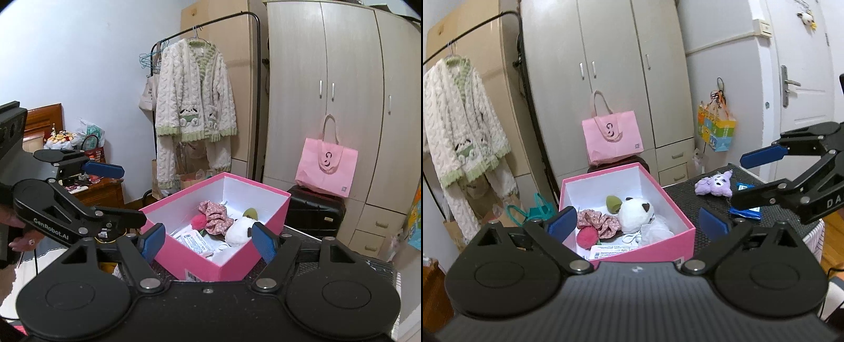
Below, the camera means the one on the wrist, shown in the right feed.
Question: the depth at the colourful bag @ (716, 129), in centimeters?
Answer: Maybe 101.4 cm.

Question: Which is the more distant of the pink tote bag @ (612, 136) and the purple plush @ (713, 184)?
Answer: I think the pink tote bag.

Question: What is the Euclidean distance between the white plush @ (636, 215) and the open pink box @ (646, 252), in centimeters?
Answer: Somewhere around 14.7 cm.

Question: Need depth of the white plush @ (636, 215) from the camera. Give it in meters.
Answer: Depth: 0.393 m.

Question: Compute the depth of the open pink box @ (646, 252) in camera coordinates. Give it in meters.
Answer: 0.247 m from the camera.

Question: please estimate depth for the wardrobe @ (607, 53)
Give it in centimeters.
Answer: 104.1 cm.

